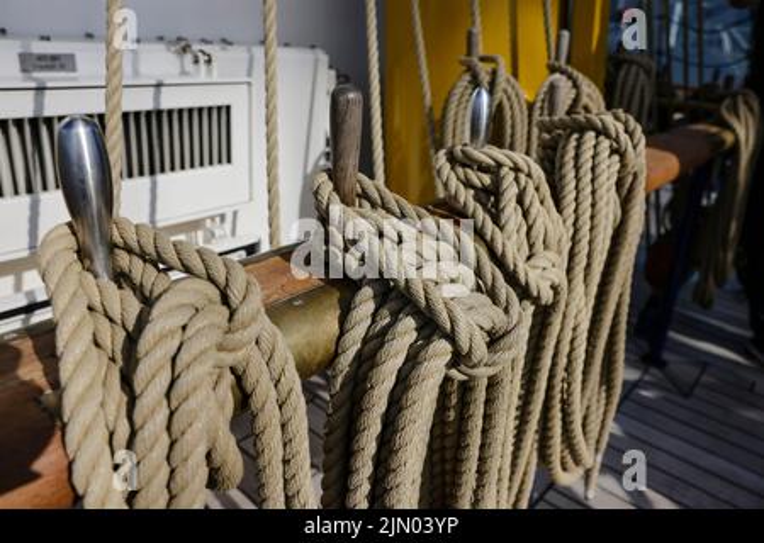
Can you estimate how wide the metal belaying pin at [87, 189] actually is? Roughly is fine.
Roughly 0.05 m
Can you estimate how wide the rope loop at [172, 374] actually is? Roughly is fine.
Roughly 0.25 m
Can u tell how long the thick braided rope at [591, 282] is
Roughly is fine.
Roughly 0.62 m
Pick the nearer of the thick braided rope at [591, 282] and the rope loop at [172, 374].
The rope loop
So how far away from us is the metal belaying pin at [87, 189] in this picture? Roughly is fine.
Roughly 0.95 m
